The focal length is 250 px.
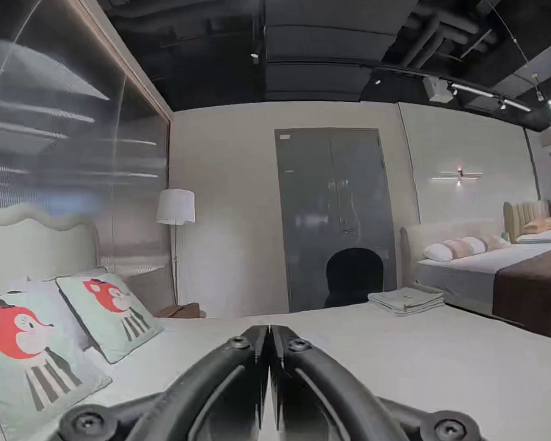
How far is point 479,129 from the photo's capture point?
3.19 m

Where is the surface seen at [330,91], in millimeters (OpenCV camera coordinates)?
(720, -1700, 2924)

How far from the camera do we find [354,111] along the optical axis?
312.6cm

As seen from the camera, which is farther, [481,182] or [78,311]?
[481,182]

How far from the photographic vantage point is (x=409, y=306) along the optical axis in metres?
1.02

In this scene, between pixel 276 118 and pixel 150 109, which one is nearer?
pixel 150 109

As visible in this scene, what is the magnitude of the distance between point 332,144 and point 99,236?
276.8 centimetres

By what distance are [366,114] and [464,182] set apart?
187.2cm

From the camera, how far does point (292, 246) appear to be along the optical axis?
9.597 feet

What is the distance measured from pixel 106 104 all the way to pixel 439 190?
13.304 feet

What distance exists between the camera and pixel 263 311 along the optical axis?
2819mm

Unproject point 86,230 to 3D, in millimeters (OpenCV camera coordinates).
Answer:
(-1139, 59, 1212)

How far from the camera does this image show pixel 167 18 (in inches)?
87.20

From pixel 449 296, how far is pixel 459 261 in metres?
0.44

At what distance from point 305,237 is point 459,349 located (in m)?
2.39

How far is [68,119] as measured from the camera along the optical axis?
3.651 ft

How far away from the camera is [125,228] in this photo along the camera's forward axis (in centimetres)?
185.7

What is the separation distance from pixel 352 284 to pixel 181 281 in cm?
198.5

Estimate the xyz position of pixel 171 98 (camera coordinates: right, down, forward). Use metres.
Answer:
(-1.469, -1.739, 3.056)

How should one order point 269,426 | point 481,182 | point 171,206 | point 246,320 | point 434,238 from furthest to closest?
point 481,182
point 434,238
point 171,206
point 246,320
point 269,426

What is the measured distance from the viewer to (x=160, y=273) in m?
2.44

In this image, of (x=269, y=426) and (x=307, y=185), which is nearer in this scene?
(x=269, y=426)

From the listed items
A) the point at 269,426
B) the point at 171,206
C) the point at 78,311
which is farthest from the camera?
the point at 171,206
